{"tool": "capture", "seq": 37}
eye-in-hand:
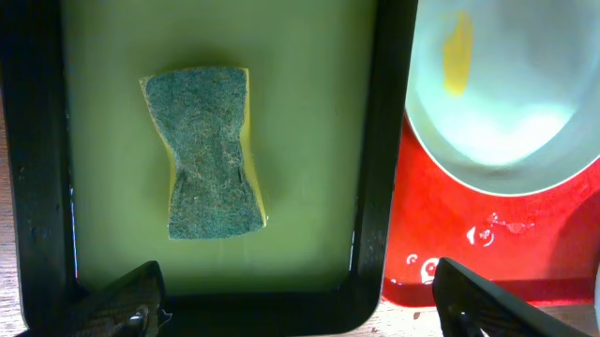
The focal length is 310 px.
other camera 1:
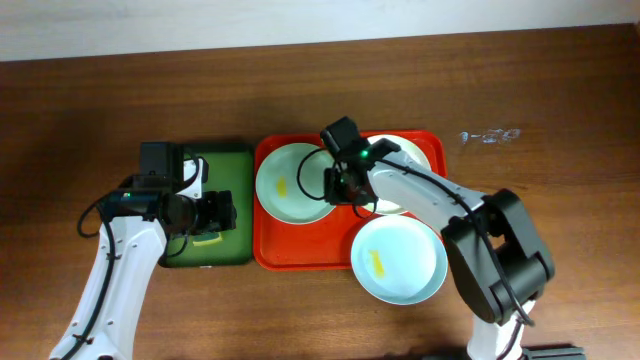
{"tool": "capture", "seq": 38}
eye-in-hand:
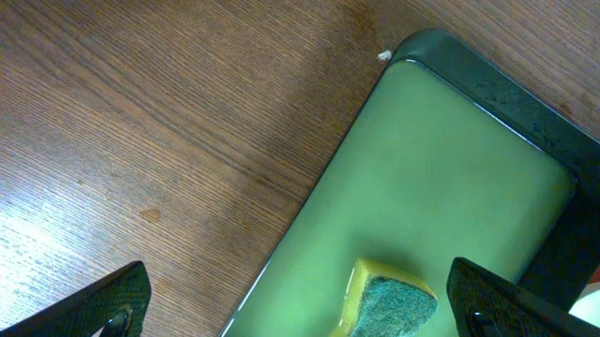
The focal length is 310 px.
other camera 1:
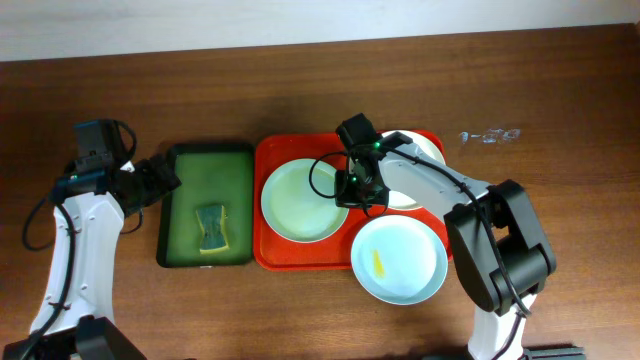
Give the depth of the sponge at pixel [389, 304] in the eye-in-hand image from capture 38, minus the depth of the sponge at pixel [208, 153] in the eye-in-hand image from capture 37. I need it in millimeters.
38

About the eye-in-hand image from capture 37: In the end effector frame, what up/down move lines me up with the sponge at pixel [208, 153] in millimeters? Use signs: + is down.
-9

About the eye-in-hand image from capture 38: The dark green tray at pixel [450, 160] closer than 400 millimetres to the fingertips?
yes

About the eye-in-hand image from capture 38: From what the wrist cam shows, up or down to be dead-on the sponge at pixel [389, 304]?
down

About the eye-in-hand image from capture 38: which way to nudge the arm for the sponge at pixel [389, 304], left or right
right

